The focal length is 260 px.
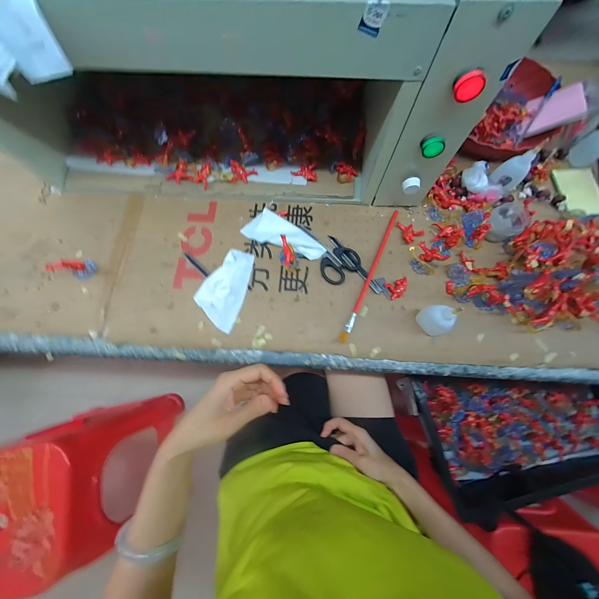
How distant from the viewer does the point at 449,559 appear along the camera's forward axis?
0.252m

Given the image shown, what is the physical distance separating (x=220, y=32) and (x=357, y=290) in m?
0.348

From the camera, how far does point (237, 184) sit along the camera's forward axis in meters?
0.478

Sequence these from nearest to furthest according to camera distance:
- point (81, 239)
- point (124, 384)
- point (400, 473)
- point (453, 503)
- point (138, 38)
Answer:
point (138, 38)
point (400, 473)
point (81, 239)
point (453, 503)
point (124, 384)

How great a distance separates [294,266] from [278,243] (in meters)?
0.051

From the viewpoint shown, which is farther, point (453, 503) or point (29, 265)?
point (453, 503)

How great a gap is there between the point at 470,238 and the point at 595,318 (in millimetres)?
203

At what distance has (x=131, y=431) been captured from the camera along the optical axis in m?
0.823

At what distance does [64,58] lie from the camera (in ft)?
0.825

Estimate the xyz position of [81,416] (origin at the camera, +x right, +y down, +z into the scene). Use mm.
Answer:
(-762, 409, 918)

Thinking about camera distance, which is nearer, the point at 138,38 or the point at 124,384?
the point at 138,38

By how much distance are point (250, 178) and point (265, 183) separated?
1.12 inches

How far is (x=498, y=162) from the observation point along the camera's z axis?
0.473 m

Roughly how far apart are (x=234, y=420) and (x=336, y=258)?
0.955 ft

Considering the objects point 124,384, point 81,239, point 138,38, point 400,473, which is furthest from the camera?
point 124,384

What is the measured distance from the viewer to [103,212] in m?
0.488

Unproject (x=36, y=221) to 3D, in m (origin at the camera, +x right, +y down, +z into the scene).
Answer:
(-0.480, -0.143, 0.479)

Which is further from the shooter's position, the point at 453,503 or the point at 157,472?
the point at 453,503

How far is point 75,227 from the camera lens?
0.479m

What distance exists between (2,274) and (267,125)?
0.532 metres

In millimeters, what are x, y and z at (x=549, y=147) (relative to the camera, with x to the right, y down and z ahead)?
(490, -297, 513)

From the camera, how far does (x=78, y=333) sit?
42.7 cm

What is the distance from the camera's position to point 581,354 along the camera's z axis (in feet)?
1.360
